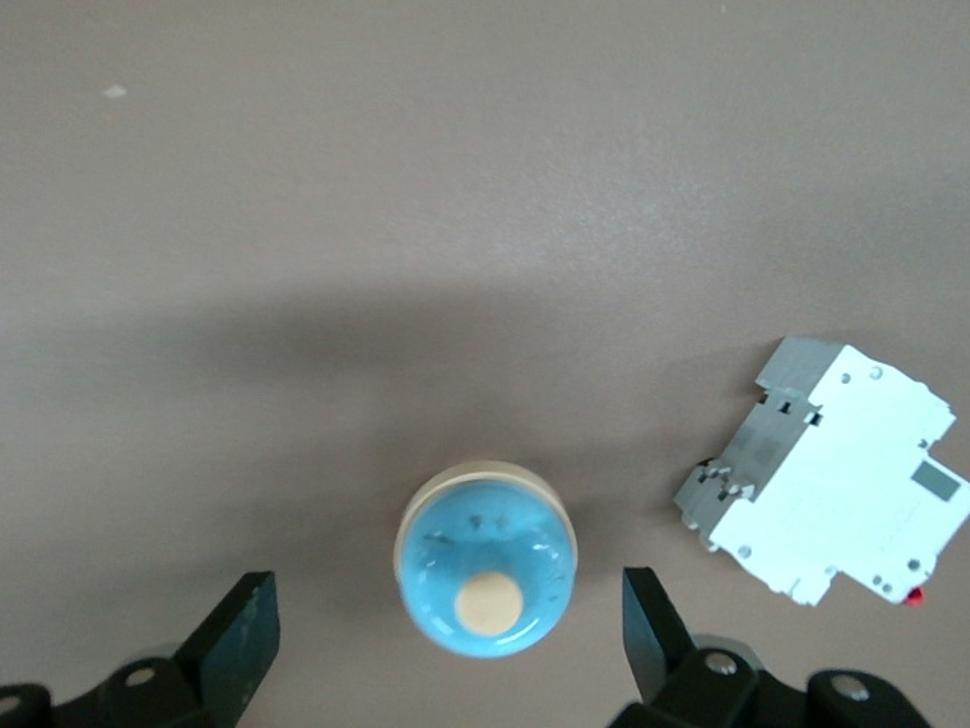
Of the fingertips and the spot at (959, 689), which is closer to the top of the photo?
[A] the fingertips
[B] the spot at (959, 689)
A
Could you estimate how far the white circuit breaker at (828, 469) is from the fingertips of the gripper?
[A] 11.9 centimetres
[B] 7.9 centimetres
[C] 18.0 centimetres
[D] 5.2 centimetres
A
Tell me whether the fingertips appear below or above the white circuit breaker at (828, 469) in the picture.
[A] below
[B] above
A
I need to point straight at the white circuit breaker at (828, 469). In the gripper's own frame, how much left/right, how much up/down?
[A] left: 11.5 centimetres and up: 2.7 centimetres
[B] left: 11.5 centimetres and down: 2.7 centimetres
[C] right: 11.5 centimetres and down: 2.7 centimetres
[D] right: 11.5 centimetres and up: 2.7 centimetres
D
